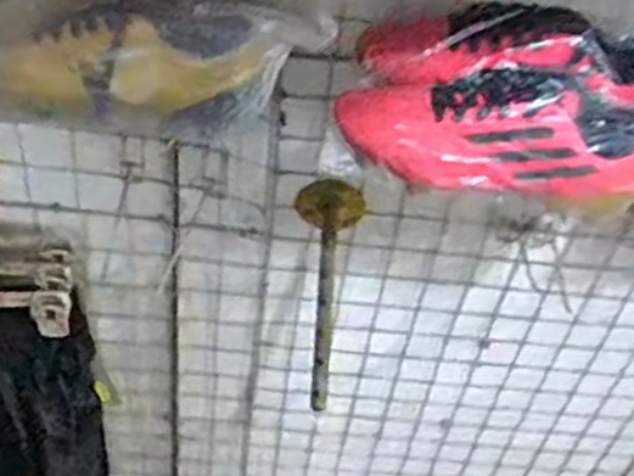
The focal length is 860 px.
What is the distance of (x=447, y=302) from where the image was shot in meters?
1.073

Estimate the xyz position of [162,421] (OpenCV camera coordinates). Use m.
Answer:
(-0.235, 0.280, 1.289)

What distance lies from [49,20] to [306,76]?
0.287 meters

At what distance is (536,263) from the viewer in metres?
0.994

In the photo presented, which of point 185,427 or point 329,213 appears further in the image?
point 185,427

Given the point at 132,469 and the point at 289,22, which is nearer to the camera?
the point at 289,22

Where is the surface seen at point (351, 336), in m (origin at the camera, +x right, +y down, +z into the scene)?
(0.045, 0.130, 1.129)

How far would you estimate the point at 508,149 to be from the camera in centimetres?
65.9

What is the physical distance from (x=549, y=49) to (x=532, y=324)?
0.507m

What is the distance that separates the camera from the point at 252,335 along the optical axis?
1134 mm

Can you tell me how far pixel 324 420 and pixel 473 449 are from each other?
242 millimetres

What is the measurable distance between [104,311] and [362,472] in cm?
53.7

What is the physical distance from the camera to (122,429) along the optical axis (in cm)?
130.4

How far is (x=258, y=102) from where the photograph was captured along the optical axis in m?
0.646

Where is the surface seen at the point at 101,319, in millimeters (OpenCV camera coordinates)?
(-282, 107, 1104)

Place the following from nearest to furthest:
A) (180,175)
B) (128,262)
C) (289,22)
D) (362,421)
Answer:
(289,22) → (180,175) → (128,262) → (362,421)

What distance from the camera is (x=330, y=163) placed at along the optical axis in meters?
0.689

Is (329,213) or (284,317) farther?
(284,317)

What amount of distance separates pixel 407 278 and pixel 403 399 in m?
0.261

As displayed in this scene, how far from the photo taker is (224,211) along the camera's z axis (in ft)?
3.164

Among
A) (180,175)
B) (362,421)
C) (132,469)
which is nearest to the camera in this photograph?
(180,175)

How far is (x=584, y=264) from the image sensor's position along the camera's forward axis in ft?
3.292

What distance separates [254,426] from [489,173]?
2.463 feet
